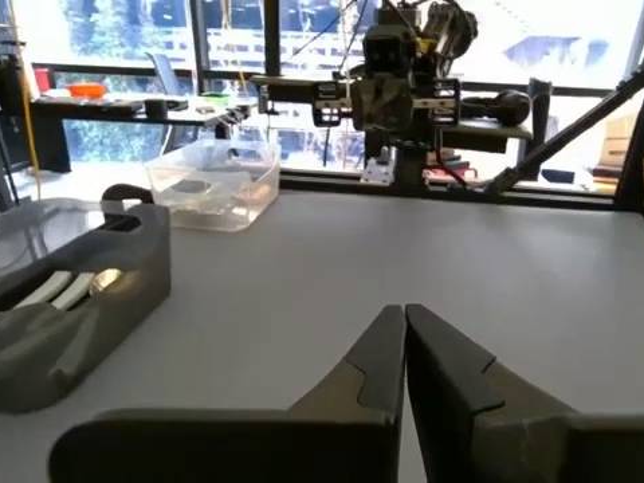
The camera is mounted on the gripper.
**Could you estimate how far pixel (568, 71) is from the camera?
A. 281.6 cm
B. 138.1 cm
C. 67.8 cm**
A.

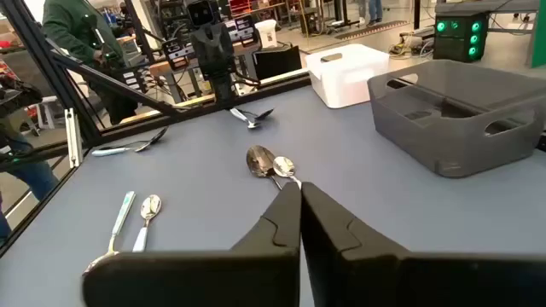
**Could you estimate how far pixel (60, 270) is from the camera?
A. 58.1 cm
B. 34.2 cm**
B.

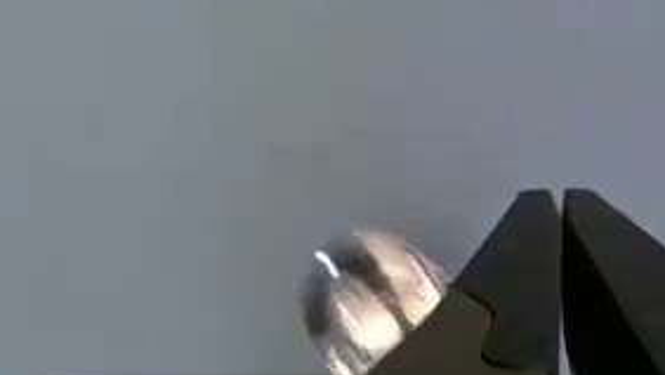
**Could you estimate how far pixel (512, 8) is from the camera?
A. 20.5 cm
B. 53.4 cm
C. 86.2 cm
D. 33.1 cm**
A.

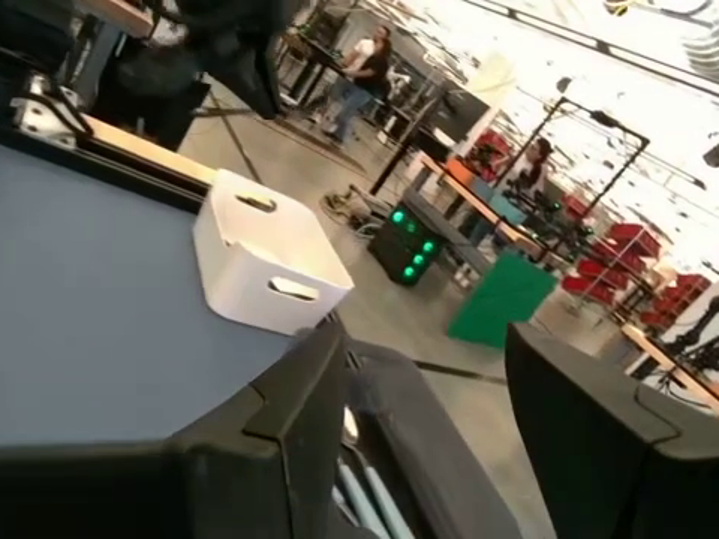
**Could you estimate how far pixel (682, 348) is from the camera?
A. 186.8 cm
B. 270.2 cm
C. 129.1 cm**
B.

